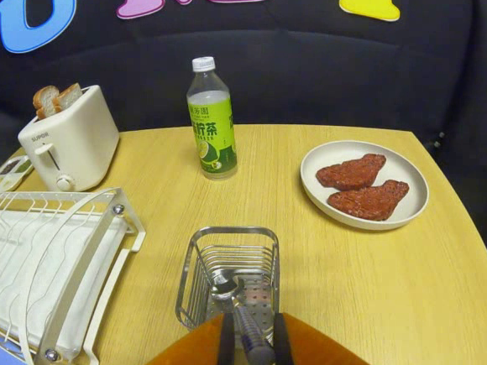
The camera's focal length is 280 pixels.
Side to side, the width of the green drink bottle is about 58 millimeters.
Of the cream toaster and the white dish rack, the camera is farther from the cream toaster.
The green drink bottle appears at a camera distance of 355 millimeters.
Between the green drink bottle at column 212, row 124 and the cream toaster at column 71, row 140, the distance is 232 millimeters.
